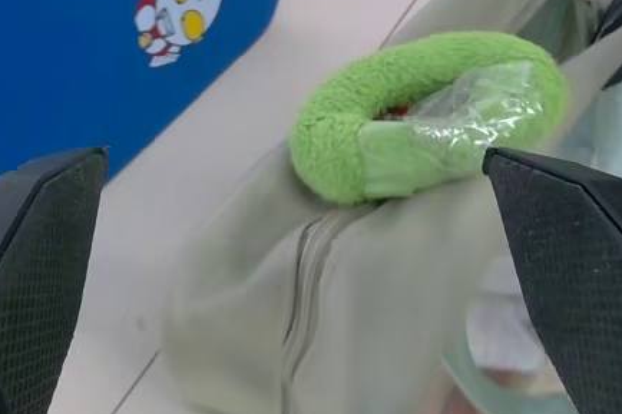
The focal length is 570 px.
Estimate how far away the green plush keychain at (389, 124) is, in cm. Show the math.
Physical size ≈ 8.1 cm
Opposite edges: (291, 158), (556, 67)
Size in pixels = √((556 − 291)² + (158 − 67)²) = 280 px
Depth = focal length × physical size ÷ size in pixels = 570 × 8.1 ÷ 280 = 16.5 cm
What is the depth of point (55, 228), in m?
0.079
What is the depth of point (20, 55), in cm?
30.2
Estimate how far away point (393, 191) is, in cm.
16.3
